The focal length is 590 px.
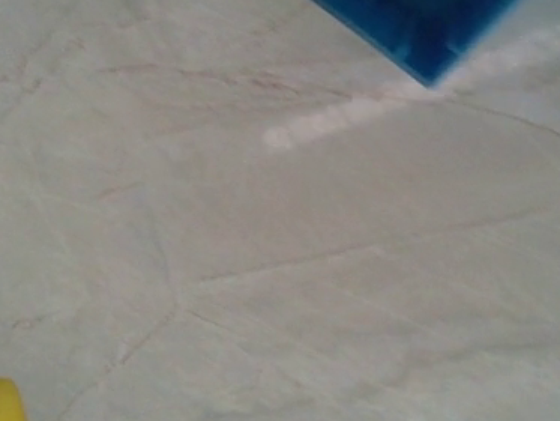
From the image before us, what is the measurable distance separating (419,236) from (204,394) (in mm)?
122

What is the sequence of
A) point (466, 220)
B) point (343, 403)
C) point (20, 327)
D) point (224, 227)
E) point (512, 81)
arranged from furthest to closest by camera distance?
point (20, 327) > point (343, 403) > point (224, 227) > point (466, 220) > point (512, 81)

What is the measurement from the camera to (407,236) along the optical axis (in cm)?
14.6

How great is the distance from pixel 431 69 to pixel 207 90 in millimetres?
59

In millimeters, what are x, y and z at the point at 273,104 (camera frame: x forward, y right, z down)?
(131, -1, -24)

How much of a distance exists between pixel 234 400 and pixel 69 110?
0.127 meters

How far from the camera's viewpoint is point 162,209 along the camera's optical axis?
165 millimetres

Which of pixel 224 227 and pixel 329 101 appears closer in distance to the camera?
pixel 329 101

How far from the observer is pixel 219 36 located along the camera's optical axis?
4.86 inches

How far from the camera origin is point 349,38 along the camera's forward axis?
4.55 inches

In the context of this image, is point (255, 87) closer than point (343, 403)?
Yes

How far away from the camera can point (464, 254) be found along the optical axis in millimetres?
145

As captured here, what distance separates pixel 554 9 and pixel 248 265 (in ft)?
0.339

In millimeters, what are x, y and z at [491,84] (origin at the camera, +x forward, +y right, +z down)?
(113, 42, -25)

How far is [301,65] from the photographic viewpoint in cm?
12.3

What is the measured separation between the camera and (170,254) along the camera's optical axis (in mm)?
177

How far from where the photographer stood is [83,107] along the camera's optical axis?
0.148m

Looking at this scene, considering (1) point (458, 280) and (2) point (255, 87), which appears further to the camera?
(1) point (458, 280)

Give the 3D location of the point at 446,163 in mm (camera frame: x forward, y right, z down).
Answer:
(129, 37, -10)

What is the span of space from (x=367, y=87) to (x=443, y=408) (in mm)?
117

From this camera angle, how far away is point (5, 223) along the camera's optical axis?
0.190 metres

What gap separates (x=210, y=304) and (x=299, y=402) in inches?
2.12

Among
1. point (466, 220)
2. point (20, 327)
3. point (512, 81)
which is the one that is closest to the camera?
point (512, 81)
